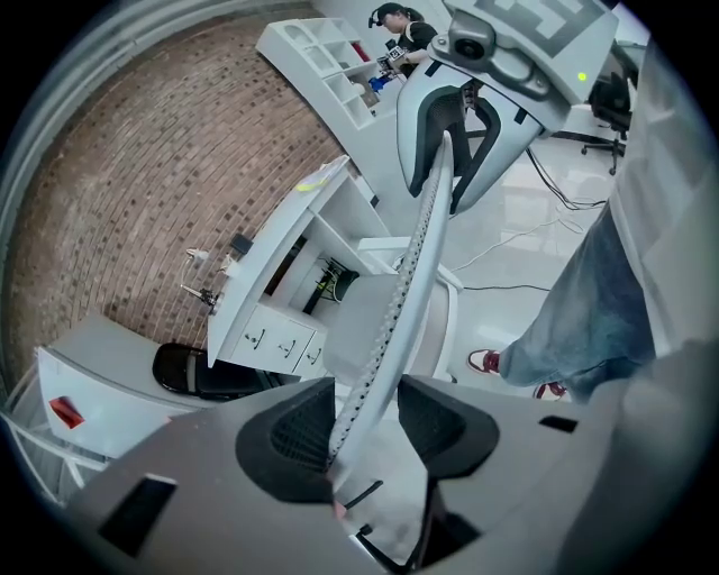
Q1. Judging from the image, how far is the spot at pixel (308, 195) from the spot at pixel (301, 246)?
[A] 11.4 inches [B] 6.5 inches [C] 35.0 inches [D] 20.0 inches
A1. D

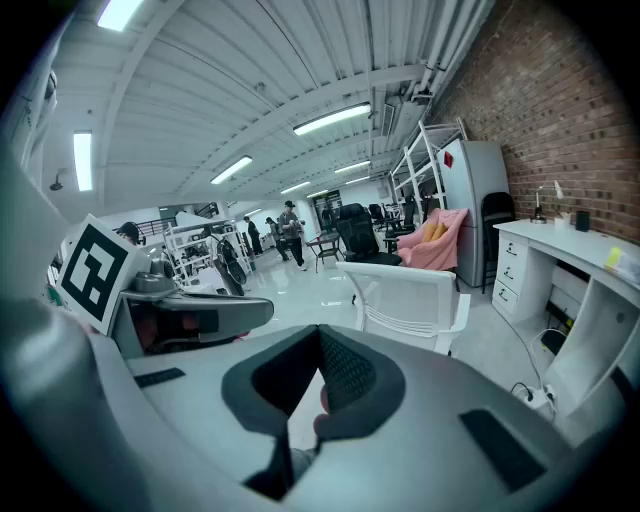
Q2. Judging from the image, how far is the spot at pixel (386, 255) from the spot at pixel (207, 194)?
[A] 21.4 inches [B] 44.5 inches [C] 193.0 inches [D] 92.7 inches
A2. C

